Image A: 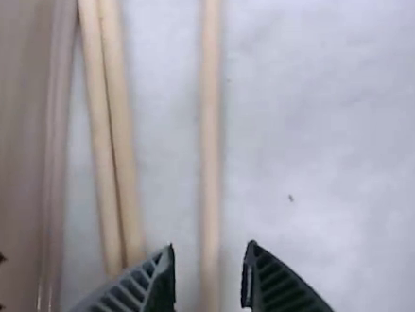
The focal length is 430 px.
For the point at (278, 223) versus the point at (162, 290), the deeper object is the point at (278, 223).
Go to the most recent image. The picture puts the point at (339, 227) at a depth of 136 millimetres.
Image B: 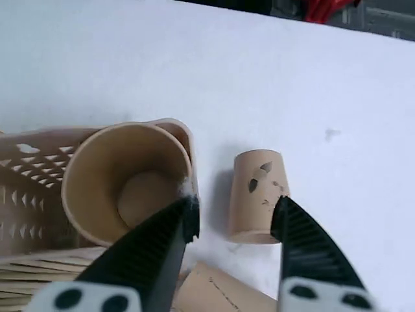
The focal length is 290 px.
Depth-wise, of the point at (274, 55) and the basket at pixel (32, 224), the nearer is the basket at pixel (32, 224).
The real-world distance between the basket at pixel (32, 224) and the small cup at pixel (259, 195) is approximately 197 millimetres.
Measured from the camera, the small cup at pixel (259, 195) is 269 millimetres away.
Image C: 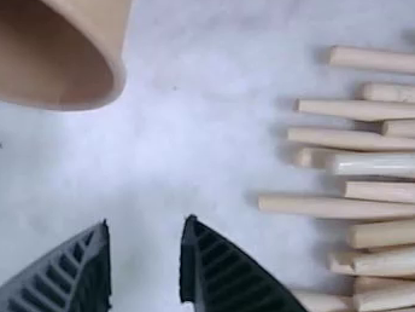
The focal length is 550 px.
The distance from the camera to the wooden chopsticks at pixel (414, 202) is 152 millimetres.
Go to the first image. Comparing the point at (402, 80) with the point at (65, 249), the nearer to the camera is the point at (402, 80).
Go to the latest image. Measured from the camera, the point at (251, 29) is 154 millimetres away.
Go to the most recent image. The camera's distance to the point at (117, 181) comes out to 151 millimetres.
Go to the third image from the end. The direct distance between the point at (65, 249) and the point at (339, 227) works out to 91 millimetres.
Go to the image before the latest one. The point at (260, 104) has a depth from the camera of 369 millimetres.
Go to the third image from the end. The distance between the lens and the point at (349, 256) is 138 millimetres.
